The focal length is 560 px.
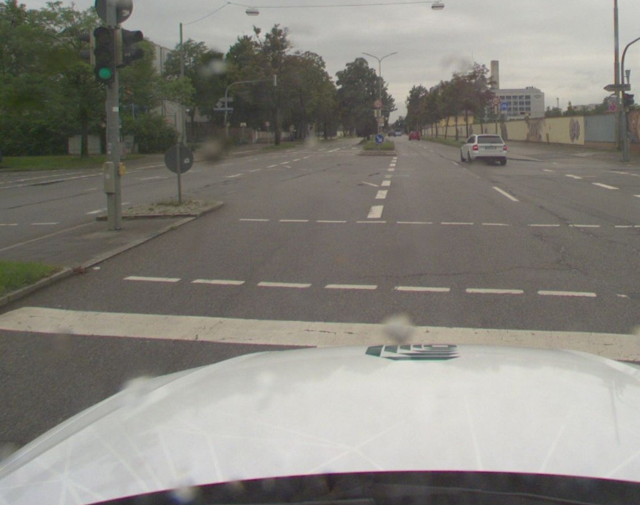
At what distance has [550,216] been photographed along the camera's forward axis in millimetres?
9634

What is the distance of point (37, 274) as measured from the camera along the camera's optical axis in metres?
6.13

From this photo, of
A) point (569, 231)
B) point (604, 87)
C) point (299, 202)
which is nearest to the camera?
point (569, 231)

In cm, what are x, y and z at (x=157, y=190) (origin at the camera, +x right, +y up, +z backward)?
(-471, 189, -1737)

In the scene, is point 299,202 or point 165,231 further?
point 299,202

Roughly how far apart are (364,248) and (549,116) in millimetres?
41261

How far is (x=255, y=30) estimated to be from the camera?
5927 centimetres

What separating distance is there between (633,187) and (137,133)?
142ft

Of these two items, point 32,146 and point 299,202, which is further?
point 32,146

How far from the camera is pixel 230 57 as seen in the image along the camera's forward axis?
74886 millimetres

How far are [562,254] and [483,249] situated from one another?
98 centimetres

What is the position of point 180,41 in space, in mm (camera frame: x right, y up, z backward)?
(-12336, 18449, -49204)

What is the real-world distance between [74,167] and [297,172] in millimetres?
19547

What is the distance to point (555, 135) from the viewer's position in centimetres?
4176

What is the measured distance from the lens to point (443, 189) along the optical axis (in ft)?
46.3

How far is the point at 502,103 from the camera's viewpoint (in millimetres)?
36693

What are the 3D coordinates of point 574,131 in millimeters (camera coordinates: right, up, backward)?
(18286, 8238, -37096)

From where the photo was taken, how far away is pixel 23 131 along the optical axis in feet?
162

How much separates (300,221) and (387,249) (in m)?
2.78

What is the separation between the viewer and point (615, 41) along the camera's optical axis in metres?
27.7

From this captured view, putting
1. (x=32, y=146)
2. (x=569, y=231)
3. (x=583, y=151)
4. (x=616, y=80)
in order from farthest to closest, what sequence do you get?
(x=32, y=146) → (x=583, y=151) → (x=616, y=80) → (x=569, y=231)

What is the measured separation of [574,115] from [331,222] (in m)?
33.6

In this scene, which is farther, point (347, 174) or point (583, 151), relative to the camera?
point (583, 151)
